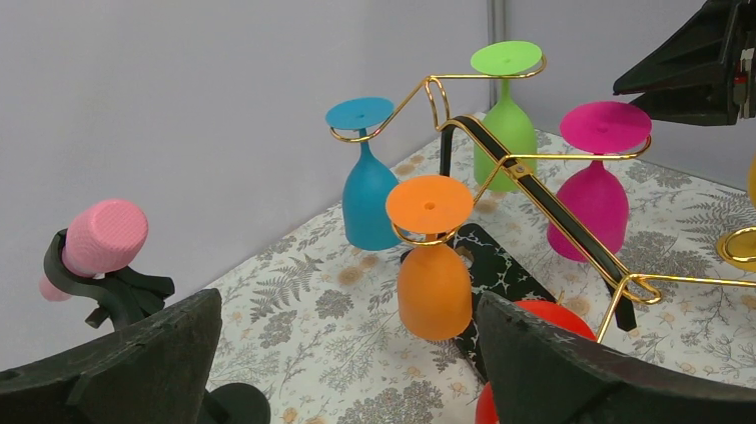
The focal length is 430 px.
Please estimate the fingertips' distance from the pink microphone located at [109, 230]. I estimate 7.6in.
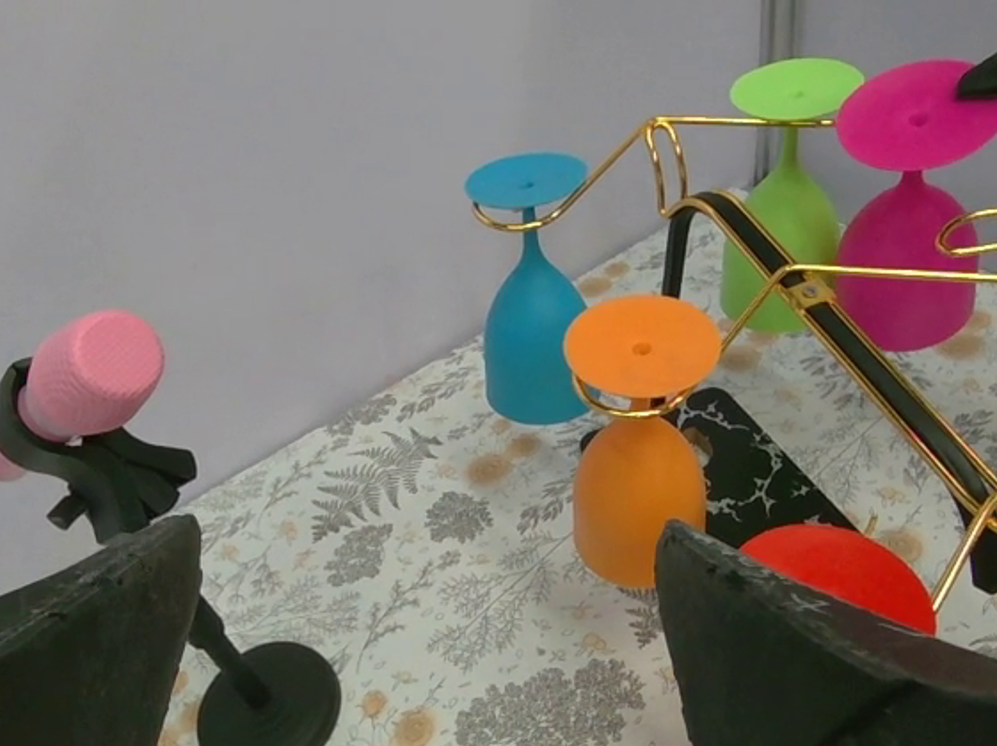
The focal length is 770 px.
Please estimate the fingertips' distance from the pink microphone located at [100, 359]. I estimate 7.4in.
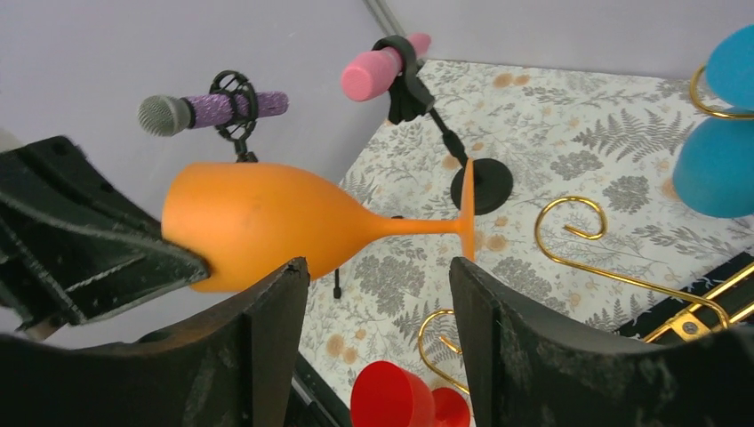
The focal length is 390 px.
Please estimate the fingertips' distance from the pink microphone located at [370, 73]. I estimate 10.5in.
